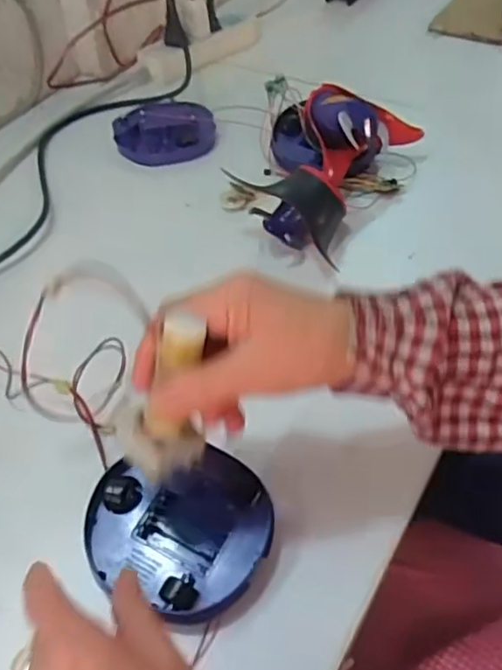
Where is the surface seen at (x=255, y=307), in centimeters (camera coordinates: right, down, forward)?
(0.3, -1.3, 31.5)

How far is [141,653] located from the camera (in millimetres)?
263

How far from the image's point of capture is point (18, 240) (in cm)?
60.0

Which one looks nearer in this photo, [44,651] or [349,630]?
[44,651]

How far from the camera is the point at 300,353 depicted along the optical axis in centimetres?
31.5

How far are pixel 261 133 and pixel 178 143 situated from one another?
0.088 meters

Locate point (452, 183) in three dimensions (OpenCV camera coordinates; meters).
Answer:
(0.274, -0.204, 0.849)

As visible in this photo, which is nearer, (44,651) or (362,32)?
(44,651)

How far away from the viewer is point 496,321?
0.316 meters

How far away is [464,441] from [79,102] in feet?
2.063

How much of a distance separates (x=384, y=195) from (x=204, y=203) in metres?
0.175

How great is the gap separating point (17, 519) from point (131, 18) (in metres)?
0.618

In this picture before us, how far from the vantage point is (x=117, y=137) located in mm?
678

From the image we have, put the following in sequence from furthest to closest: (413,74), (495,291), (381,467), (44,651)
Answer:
(413,74)
(381,467)
(495,291)
(44,651)

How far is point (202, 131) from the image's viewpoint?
2.215 ft

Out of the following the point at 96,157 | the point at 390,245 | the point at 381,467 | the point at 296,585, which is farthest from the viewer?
the point at 390,245

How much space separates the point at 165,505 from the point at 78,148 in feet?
1.524

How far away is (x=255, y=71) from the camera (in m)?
0.789

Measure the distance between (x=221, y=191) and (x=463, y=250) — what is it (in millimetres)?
415

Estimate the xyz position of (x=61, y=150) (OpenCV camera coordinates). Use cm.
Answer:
(-20.9, -20.4, 70.5)

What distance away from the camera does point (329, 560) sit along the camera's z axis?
376 millimetres

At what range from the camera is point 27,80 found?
2.429 ft

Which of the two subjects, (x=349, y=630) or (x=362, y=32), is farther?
(x=362, y=32)
